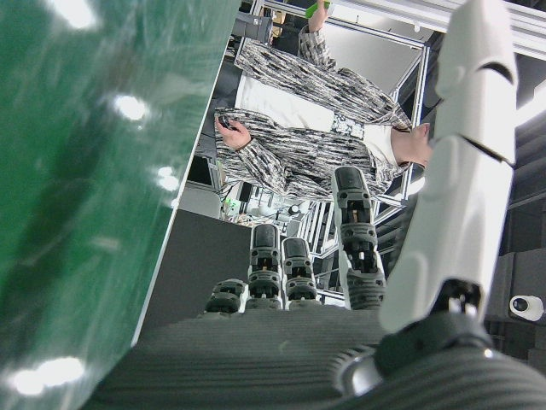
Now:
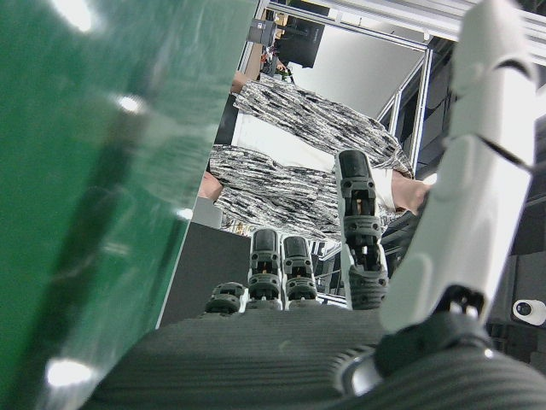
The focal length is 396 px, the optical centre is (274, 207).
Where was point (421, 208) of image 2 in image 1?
moved
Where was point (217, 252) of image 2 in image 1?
[210, 241]
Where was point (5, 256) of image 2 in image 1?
out of view
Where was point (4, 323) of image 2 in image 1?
out of view
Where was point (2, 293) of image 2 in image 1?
out of view
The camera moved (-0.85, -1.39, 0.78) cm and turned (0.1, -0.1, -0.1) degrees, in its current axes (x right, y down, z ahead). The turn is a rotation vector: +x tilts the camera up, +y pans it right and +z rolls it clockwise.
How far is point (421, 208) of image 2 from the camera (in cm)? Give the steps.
In image 1: it moved, so can't triangulate
Depth: about 11.4 cm
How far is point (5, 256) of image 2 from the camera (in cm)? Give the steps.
In image 1: out of view, so can't triangulate
Depth: about 6.0 cm
